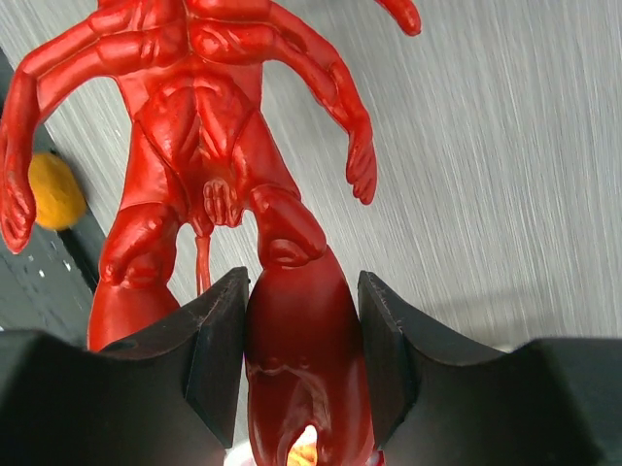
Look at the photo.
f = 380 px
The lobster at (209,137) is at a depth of 5 inches.
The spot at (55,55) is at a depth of 5 inches.
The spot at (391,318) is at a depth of 4 inches.
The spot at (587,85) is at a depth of 13 inches.
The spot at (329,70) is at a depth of 5 inches.
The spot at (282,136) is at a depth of 14 inches.
